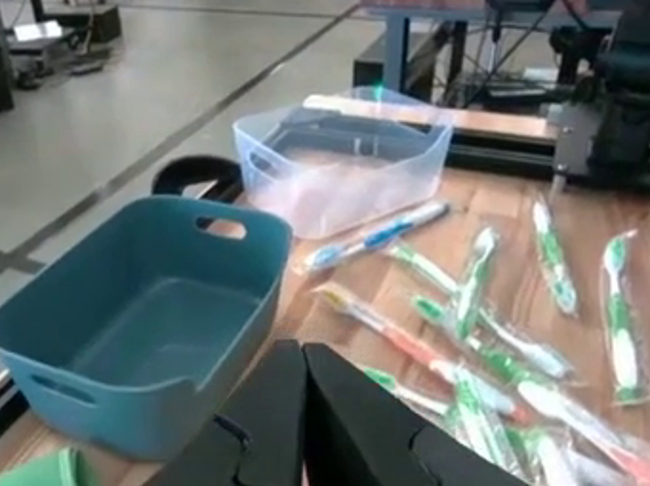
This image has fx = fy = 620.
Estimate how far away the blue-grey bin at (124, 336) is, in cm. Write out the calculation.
Real size ≈ 21.4 cm
Edge pixels: (46, 421), (255, 212)
Size in pixels = √((255 - 46)² + (421 - 212)²) = 296 px
Depth = focal length × real size / size in pixels = 620 × 21.4 / 296 = 44.8 cm
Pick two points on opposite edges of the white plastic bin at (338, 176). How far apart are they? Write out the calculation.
Real size ≈ 21.9 cm
Edge pixels: (247, 189), (451, 127)
Size in pixels = √((451 - 247)² + (189 - 127)²) = 213 px
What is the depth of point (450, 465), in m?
0.064
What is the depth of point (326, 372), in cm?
9.1
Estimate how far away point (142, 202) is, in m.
0.502
